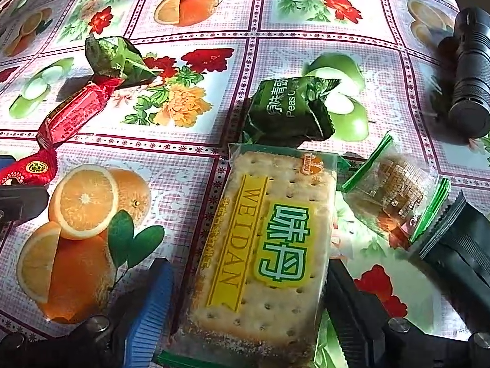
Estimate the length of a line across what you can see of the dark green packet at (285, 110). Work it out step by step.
Actual size ≈ 4.0 cm
Opposite edges: (249, 106), (329, 115)
Size in the image = √((329 - 249)² + (115 - 106)²) = 81 px
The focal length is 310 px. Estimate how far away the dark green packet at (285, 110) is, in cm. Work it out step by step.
Distance = focal length × actual size / size in the image = 310 × 4.0 / 81 = 15.3 cm
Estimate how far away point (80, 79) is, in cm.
21.9
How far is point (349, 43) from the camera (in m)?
0.22
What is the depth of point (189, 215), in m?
0.15
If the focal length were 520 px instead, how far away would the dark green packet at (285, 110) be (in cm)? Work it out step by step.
Distance = focal length × actual size / size in the image = 520 × 4.0 / 81 = 25.7 cm
